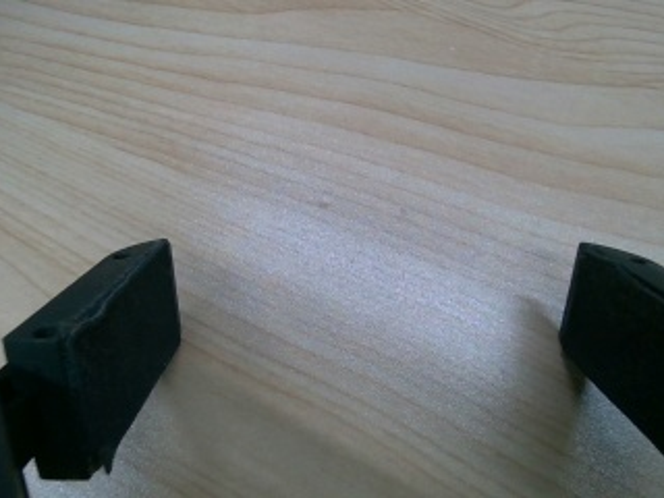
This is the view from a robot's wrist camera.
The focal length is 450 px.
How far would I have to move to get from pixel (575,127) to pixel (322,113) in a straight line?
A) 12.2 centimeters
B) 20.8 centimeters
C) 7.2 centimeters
C)
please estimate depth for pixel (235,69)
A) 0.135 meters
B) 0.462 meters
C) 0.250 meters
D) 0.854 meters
A)
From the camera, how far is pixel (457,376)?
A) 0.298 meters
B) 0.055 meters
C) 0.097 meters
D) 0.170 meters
C)
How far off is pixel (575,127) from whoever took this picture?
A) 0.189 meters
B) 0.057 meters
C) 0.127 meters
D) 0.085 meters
C)
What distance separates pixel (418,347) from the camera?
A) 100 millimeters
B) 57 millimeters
A)
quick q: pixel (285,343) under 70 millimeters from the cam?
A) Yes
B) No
B)
